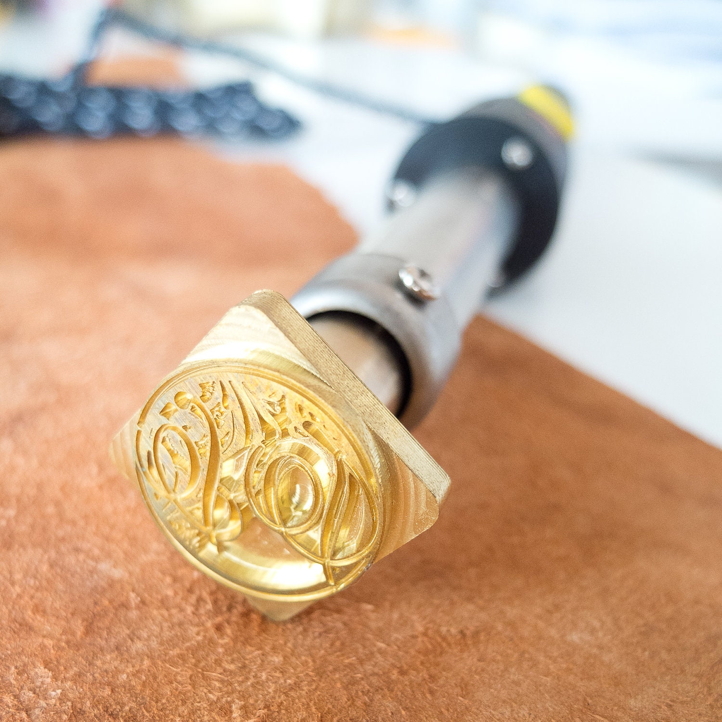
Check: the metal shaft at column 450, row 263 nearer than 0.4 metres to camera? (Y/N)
Y
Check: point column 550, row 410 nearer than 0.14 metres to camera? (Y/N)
N
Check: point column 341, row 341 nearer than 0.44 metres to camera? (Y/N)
Y
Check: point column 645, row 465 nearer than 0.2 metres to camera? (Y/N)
N
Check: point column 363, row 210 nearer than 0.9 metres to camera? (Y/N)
Y
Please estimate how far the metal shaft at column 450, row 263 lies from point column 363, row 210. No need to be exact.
About 5 inches apart.
